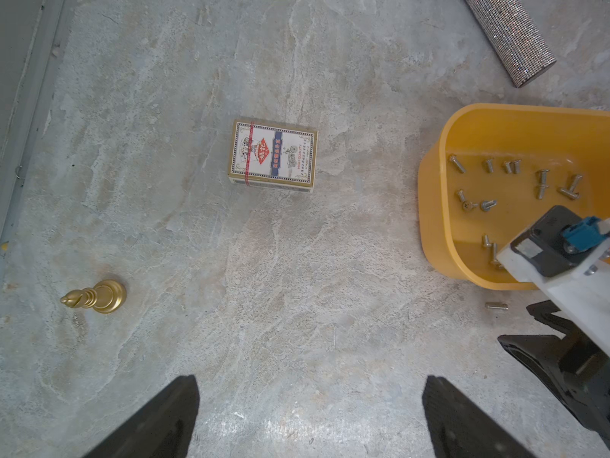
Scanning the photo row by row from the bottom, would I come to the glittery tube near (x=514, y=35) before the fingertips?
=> No
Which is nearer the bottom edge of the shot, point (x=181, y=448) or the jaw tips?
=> Point (x=181, y=448)
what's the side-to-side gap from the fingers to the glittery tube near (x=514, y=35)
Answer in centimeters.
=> Right by 23.2 cm
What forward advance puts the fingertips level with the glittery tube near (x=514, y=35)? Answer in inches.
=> 11.8 in
